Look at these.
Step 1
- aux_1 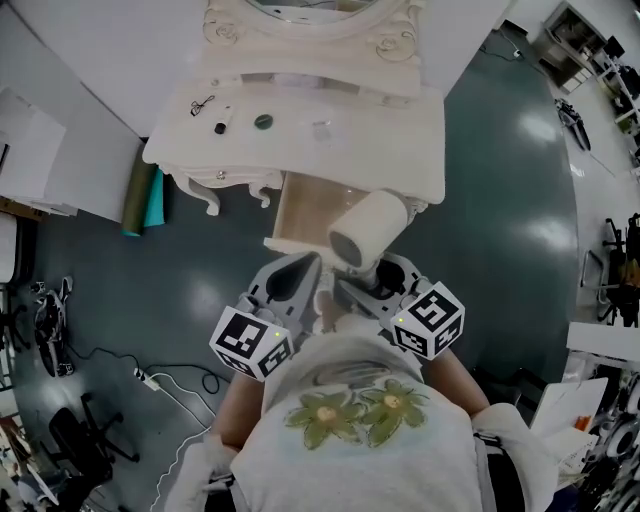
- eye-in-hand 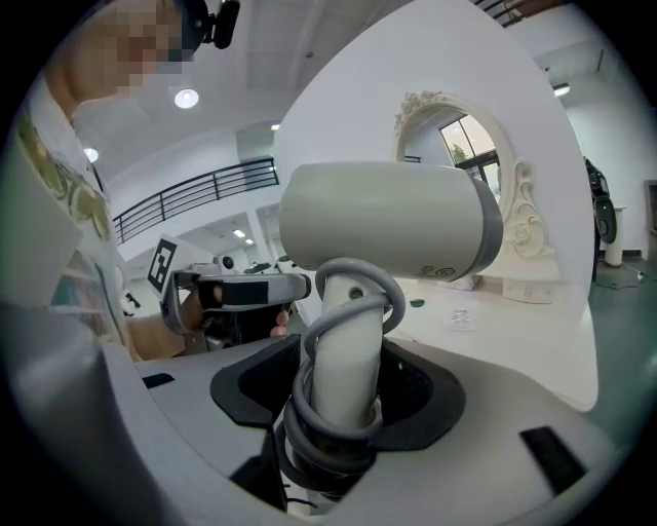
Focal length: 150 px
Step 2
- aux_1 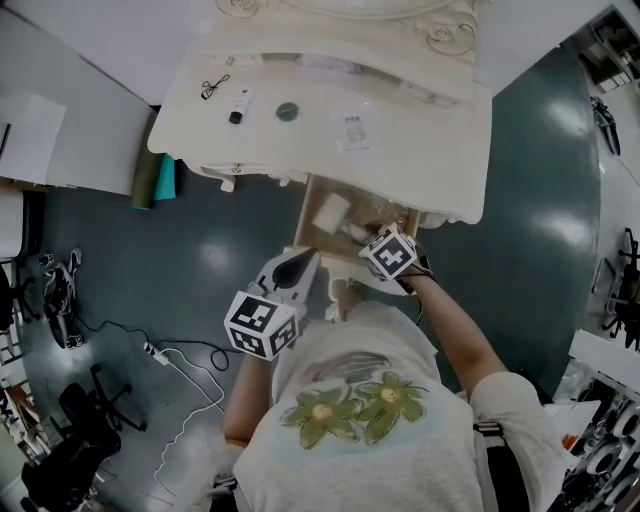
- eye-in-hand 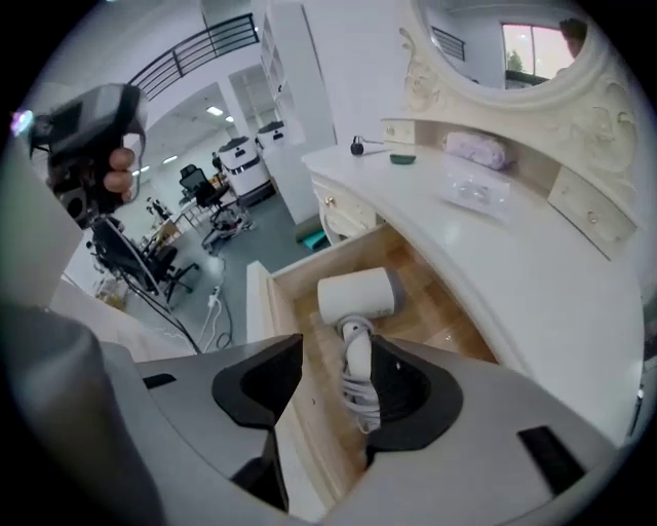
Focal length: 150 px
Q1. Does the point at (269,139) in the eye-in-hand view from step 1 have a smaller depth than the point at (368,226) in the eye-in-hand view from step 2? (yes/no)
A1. No

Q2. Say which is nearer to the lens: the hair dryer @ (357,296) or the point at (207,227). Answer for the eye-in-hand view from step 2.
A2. The hair dryer @ (357,296)

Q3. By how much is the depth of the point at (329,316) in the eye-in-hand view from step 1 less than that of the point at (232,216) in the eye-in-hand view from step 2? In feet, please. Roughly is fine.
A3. 6 ft

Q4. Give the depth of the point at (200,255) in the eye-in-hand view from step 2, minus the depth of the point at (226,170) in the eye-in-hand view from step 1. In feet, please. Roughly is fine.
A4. -4 ft

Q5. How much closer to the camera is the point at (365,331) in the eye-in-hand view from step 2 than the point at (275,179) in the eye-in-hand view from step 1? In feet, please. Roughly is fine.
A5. 11 ft

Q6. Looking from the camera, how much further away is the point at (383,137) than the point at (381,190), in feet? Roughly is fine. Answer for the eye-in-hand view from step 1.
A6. 2 ft

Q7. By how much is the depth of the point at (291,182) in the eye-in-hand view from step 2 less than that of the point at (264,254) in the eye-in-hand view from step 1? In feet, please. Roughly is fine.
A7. 7 ft

